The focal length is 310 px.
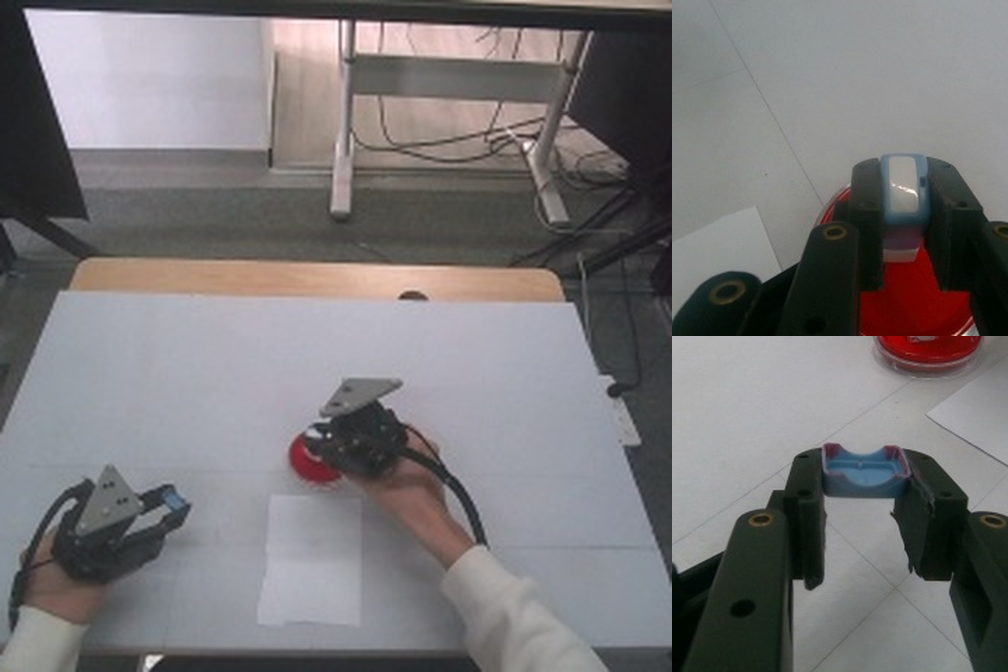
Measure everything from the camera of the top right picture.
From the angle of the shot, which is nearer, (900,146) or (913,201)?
(913,201)

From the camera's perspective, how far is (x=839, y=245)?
0.066 meters

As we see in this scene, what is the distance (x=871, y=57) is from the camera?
208 millimetres

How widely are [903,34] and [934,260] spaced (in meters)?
0.186

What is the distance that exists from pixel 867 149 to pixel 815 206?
0.044 meters

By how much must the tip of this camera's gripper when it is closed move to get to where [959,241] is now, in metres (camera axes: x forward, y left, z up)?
(-0.039, -0.008, -0.012)

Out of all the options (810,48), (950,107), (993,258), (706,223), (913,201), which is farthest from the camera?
(810,48)

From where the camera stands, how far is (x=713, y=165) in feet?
0.559

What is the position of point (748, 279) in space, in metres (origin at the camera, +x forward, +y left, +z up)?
(0.063, 0.018, -0.022)

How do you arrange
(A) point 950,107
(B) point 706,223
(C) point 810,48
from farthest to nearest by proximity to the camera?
(C) point 810,48
(A) point 950,107
(B) point 706,223

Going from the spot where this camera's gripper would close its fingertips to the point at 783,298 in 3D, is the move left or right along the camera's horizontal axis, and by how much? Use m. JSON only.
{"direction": "left", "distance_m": 0.033}

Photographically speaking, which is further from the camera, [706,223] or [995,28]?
[995,28]

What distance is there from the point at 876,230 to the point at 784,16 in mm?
211

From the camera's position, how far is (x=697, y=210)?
158 millimetres

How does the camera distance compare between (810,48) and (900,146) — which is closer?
(900,146)

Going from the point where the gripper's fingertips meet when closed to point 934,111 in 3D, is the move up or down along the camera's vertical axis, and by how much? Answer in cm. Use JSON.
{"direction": "up", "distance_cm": 4.1}

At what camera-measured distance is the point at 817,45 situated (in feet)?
0.708

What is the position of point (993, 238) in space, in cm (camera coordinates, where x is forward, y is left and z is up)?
(6.4, -3.4, -1.6)

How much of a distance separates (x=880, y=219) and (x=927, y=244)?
0.074ft

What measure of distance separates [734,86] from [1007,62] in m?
0.184

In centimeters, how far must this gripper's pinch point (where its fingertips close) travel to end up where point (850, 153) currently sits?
6.3

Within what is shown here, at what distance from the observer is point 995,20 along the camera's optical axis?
0.223m

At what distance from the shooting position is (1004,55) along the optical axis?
20.4 cm

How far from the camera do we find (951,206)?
2.81 inches

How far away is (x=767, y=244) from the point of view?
14.7cm

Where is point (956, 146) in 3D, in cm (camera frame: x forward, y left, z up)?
(16.8, -6.7, 1.2)

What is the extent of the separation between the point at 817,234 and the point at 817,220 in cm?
7.8
